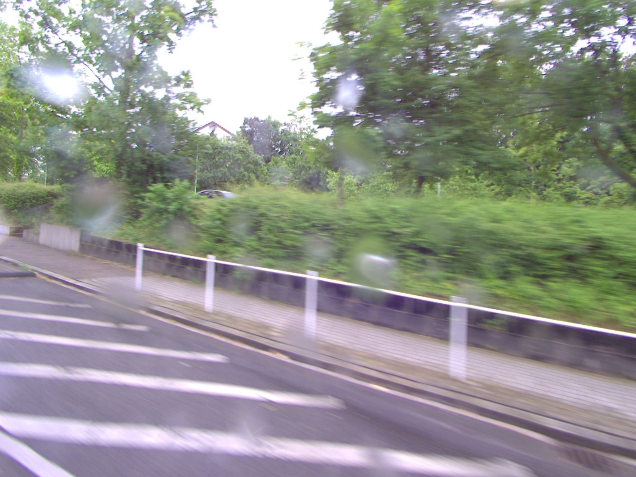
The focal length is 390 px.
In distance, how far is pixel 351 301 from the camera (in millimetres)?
7309

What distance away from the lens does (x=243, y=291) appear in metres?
8.70

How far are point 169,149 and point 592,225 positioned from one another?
39.9 feet

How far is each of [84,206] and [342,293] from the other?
39.2 ft

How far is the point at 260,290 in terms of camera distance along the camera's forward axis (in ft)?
27.8

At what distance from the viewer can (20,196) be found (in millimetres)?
17560

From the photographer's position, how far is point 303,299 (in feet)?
25.8

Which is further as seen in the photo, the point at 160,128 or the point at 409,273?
the point at 160,128

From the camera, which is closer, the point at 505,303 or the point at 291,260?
the point at 505,303

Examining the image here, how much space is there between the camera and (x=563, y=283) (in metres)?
6.47

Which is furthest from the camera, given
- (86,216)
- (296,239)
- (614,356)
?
(86,216)

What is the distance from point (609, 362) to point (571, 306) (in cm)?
93

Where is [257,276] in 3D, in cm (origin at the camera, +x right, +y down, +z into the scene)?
(-131, 80, 857)

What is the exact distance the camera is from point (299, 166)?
6326 cm

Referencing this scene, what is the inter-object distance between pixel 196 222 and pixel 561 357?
8942 mm

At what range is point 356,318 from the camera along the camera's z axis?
7.21 metres

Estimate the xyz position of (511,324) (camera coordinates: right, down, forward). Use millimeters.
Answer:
(3068, 1304, 6064)

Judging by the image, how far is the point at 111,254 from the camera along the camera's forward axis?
1184 cm

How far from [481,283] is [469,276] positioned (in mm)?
287

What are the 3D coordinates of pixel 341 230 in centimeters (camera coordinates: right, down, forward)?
(49, -16, 812)

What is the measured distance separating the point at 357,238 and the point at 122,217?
28.0 ft

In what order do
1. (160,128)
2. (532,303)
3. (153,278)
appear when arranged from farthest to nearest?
(160,128), (153,278), (532,303)

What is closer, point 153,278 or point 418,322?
point 418,322
